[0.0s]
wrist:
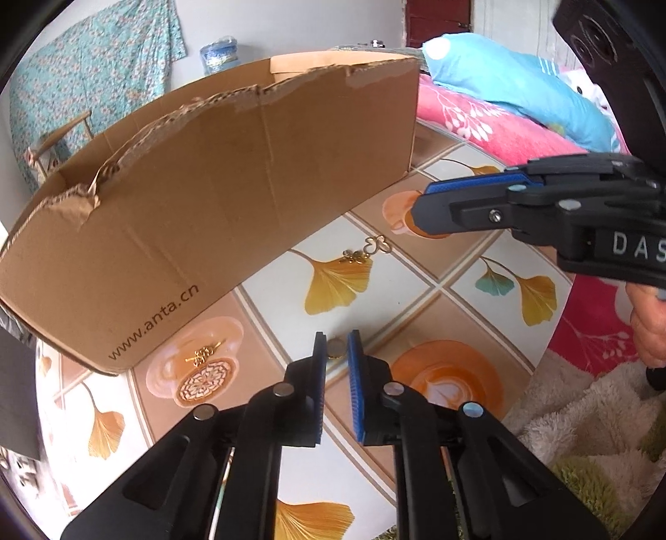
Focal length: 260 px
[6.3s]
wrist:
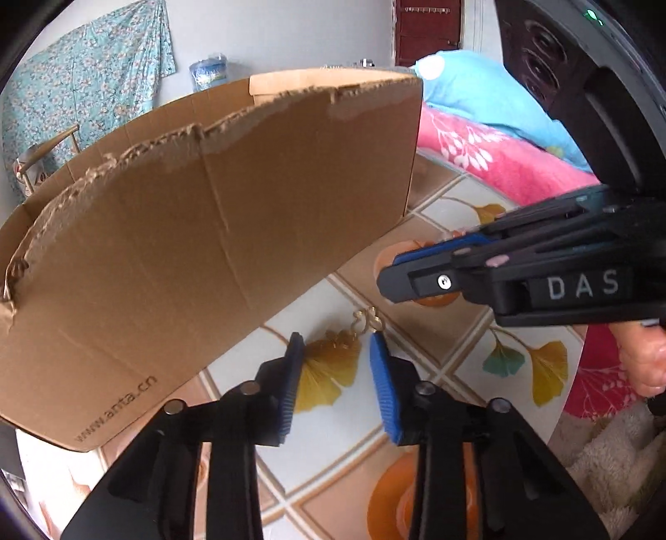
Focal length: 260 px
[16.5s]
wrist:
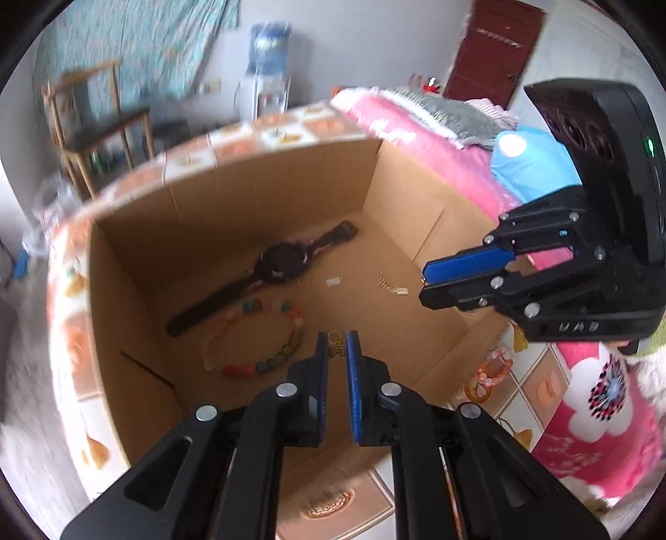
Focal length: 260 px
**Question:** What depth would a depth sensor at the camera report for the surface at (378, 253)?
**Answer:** About 11.6 inches.

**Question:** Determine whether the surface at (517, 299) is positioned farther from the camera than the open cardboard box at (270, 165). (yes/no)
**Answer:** No.

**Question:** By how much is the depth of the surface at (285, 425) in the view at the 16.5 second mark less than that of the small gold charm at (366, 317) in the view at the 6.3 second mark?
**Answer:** 3.0 inches.

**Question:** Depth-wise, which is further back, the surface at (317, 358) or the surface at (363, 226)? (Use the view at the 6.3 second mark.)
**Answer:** The surface at (363, 226).

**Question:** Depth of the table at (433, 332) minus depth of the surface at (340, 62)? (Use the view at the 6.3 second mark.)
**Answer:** About -60.2 inches.

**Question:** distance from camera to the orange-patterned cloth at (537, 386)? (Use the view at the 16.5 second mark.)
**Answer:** About 8.8 inches.

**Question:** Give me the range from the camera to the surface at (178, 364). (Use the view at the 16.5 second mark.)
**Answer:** About 7.3 inches.

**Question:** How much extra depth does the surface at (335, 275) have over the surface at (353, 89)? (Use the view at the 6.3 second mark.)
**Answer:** About 2.9 inches.

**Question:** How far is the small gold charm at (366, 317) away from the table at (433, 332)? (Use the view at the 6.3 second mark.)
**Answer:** About 1.5 inches.

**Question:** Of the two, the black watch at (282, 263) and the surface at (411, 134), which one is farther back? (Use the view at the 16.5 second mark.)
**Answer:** The surface at (411, 134).

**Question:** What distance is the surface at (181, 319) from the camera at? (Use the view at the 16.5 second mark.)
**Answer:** About 8.1 inches.

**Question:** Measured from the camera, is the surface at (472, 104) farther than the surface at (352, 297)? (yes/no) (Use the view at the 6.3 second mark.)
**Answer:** Yes.

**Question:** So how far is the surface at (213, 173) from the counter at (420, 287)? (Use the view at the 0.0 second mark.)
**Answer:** About 5.0 inches.

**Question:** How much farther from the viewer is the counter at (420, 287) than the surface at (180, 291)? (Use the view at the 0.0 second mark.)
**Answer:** About 0.8 inches.

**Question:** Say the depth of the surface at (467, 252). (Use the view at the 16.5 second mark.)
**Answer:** About 5.3 inches.

